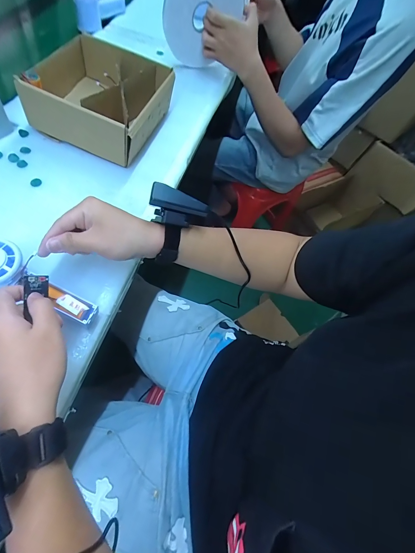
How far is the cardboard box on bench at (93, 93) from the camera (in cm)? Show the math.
Opposite edges: (14, 77), (152, 133)
Real span ≈ 26.2 cm
Span in the image = √((152 − 14)² + (133 − 77)²) = 149 px
Focal length ≈ 260 px
Distance from the camera = focal length × real span / span in the image = 260 × 26.2 / 149 = 45.7 cm
